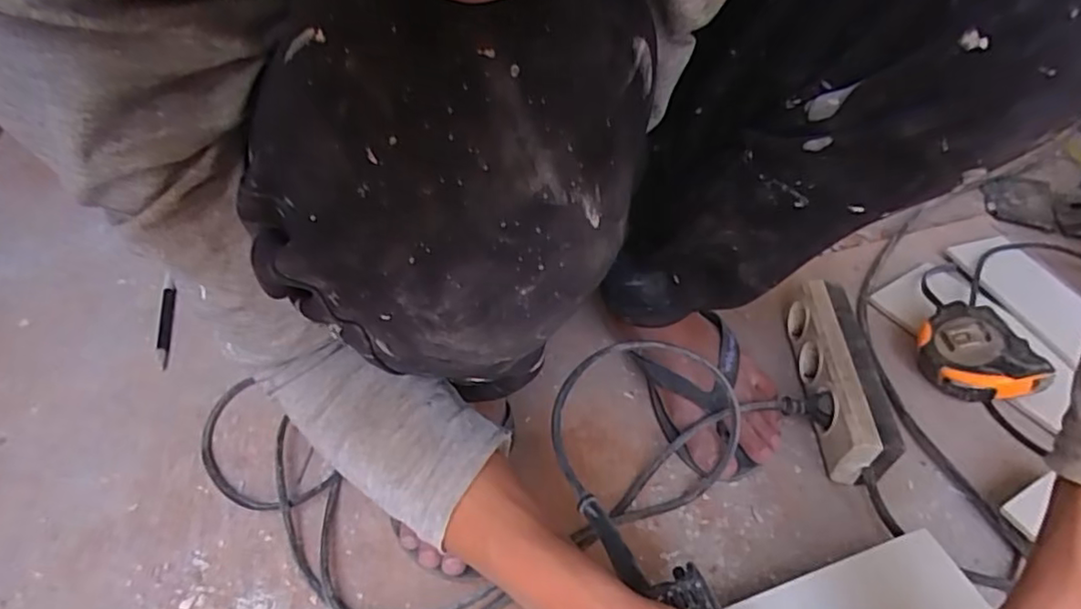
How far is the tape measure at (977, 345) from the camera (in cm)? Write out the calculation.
Opposite edges: (917, 365), (1052, 366)
True span ~ 12.4 cm
Apparent span = sqrt((1052 - 917)**2 + (366 - 365)**2) = 135 px
Focal length ~ 630 px
Distance from the camera = focal length * true span / apparent span = 630 * 12.4 / 135 = 57.9 cm
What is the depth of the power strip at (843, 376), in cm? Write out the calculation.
Opposite edges: (818, 280), (876, 479)
True span ~ 18.5 cm
Apparent span = sqrt((876 - 818)**2 + (479 - 280)**2) = 207 px
Distance from the camera = focal length * true span / apparent span = 630 * 18.5 / 207 = 56.3 cm
